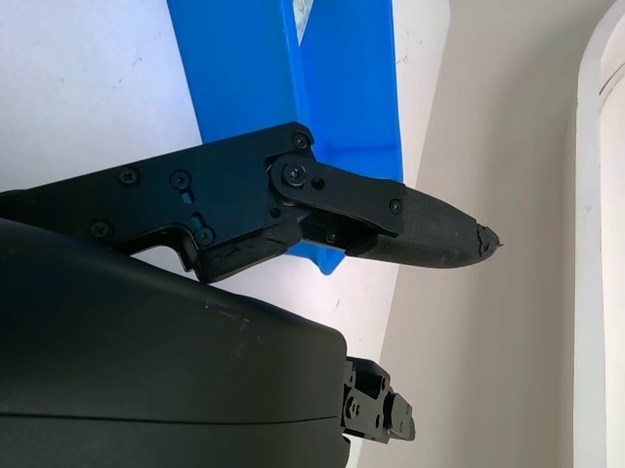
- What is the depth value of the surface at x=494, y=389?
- 70.5 centimeters.
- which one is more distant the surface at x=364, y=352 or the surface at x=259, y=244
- The surface at x=364, y=352.
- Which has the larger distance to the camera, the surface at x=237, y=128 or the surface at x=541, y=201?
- The surface at x=541, y=201.
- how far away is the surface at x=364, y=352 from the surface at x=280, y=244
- 48.5 centimeters.
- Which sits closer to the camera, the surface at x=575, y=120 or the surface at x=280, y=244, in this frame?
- The surface at x=280, y=244.
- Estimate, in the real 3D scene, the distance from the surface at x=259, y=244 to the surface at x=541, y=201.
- 82.7 centimeters.
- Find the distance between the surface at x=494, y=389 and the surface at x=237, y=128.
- 71.0 centimeters.
